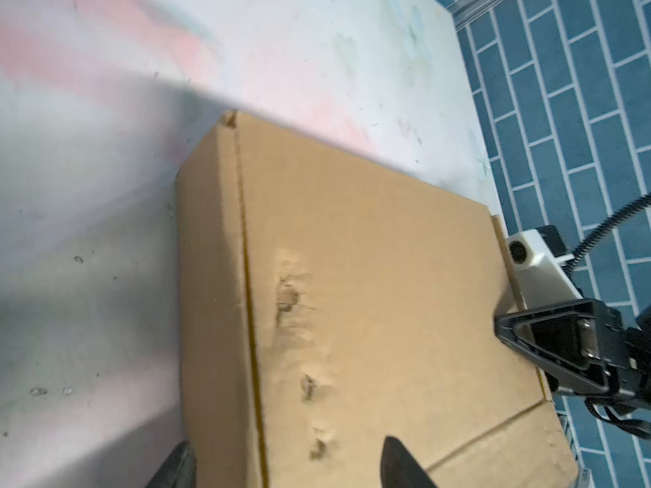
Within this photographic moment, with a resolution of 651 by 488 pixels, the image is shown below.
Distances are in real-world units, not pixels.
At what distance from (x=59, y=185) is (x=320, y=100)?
0.680 ft

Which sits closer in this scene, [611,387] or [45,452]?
[45,452]

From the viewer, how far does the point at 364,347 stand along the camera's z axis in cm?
16.6

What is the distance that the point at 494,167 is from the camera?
2.327 ft

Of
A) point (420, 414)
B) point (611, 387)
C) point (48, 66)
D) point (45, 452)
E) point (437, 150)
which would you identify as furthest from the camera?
point (437, 150)

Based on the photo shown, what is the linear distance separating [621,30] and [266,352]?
73.4 cm

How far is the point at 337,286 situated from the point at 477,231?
0.660ft

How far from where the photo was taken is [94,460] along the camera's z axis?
117 millimetres

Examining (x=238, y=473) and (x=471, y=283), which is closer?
(x=238, y=473)

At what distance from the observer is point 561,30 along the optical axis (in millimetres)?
625

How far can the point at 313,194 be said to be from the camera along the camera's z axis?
17.0cm

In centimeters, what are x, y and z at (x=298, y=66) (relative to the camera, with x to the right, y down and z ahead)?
(-2.4, -13.0, 27.1)

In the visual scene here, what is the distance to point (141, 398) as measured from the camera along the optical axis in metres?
0.135

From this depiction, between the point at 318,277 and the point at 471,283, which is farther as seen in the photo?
the point at 471,283

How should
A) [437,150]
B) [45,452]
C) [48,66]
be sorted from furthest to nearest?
[437,150]
[48,66]
[45,452]

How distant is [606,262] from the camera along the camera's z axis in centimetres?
62.5

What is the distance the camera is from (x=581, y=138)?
24.58 inches

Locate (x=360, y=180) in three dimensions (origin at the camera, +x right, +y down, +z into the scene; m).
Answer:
(0.019, -0.034, 0.205)

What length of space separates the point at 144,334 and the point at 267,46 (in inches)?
8.13

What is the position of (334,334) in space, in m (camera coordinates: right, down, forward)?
(0.003, 0.039, 0.154)

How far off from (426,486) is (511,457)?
0.715ft

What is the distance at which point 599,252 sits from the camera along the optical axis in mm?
629

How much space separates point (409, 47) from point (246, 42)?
0.997ft
